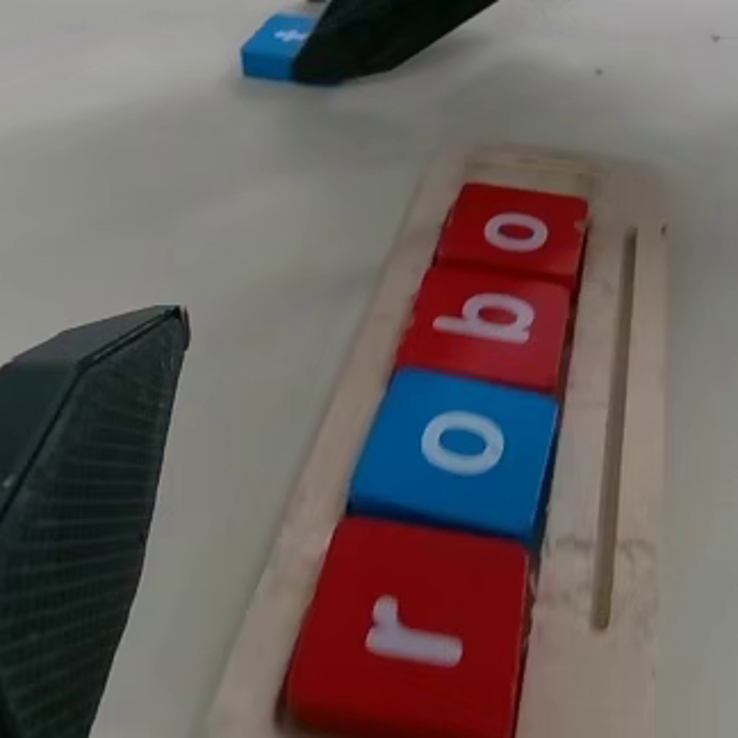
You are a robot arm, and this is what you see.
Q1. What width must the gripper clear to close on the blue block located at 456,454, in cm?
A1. The blue block located at 456,454: about 2.9 cm.

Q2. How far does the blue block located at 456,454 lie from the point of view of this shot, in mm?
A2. Roughly 141 mm.

